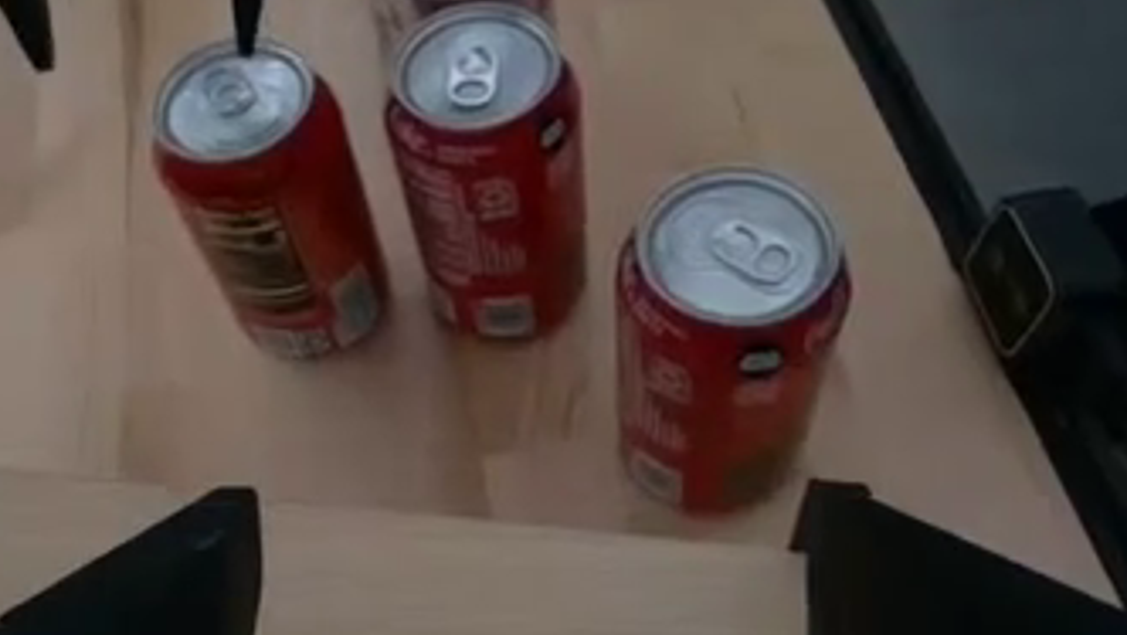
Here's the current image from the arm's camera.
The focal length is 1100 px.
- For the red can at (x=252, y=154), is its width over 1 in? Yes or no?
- Yes.
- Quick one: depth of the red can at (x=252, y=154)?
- 13.6 in.
